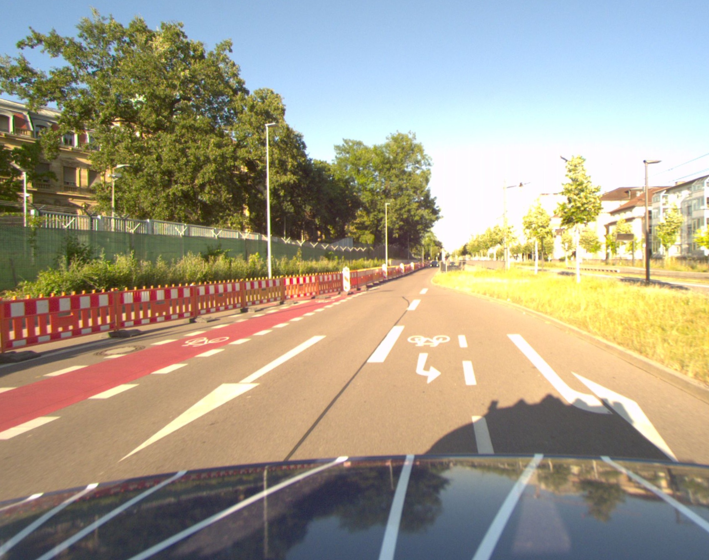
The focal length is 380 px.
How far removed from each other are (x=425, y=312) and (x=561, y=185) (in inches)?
357

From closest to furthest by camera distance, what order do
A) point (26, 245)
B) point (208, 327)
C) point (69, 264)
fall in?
point (208, 327) < point (26, 245) < point (69, 264)

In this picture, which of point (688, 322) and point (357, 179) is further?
point (357, 179)

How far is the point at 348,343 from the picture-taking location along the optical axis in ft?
26.1

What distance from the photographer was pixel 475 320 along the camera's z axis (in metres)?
9.67

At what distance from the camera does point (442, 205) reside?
216 feet

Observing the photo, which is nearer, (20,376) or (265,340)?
(20,376)

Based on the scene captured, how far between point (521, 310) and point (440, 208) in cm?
5809

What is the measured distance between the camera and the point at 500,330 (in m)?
8.17

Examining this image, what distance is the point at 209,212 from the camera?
33.3m

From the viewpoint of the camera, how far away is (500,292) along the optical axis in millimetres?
14467

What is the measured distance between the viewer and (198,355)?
7855 mm

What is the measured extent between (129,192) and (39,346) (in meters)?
34.3

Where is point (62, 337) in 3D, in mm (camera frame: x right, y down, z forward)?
(-6794, 1336, 10312)

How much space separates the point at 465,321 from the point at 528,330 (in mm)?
1812

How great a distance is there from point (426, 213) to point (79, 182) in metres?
48.9

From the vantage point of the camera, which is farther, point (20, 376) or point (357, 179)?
point (357, 179)

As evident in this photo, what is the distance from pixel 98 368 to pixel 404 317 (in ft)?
22.8

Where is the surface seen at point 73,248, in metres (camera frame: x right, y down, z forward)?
(-9.37, -1.11, 14.58)

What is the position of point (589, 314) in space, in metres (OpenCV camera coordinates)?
(5.82, 0.86, 8.59)

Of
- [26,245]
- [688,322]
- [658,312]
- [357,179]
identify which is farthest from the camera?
[357,179]

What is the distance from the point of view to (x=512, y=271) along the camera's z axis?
28.7 m

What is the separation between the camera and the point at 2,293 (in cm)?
1270
